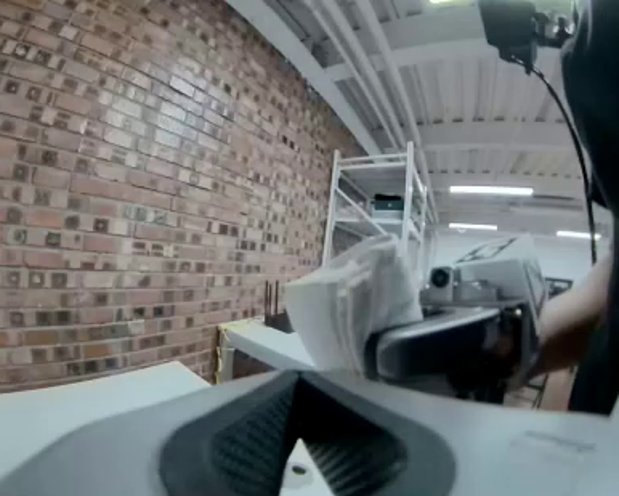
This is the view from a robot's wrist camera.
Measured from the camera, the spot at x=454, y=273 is 20 cm away.
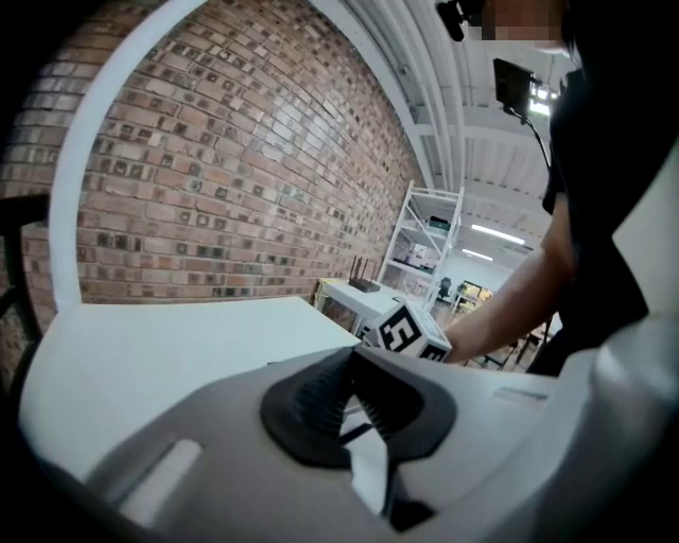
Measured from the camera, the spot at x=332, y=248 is 113 cm away.
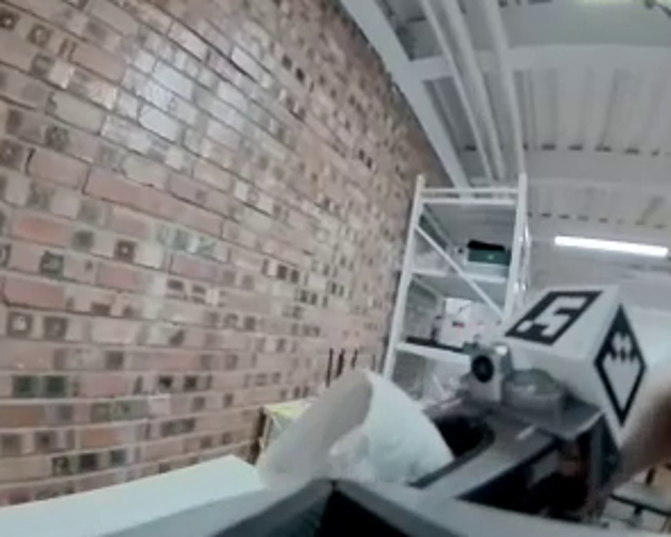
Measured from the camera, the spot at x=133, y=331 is 70 cm away.
